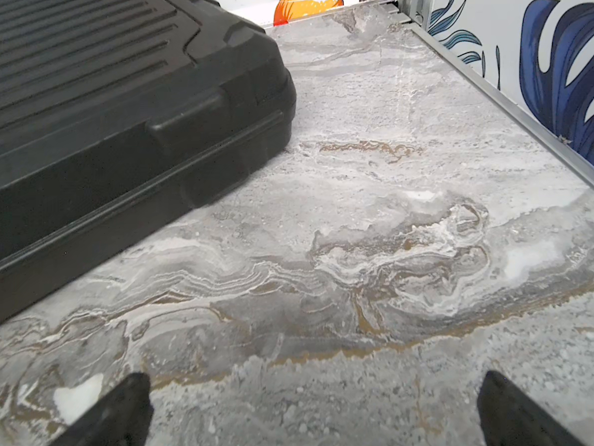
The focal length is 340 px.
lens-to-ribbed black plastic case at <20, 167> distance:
13.8 centimetres
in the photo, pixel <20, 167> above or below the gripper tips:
above
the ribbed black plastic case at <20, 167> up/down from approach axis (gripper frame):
3.8 centimetres up
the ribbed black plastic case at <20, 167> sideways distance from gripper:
12.4 centimetres to the left
